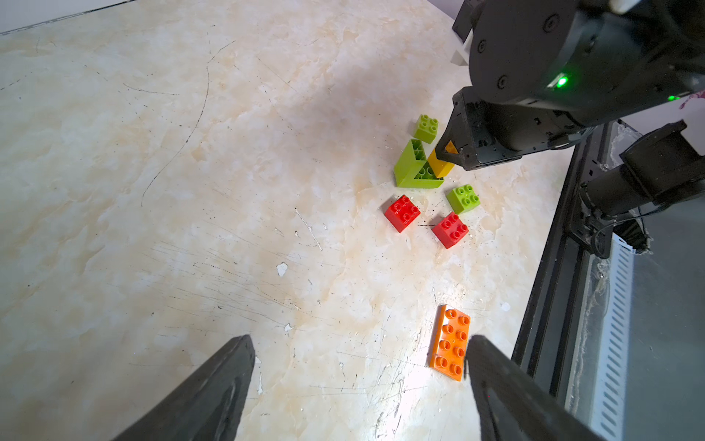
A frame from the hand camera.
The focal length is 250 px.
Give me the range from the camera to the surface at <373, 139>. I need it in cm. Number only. 37.3
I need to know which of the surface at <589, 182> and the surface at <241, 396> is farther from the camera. surface at <589, 182>
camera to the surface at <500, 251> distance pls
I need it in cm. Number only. 34.1
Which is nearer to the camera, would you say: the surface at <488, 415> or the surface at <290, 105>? surface at <488, 415>
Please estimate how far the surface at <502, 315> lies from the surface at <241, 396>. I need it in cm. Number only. 31.2
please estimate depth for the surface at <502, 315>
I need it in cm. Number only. 30.1
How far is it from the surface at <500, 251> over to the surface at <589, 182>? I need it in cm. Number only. 22.9
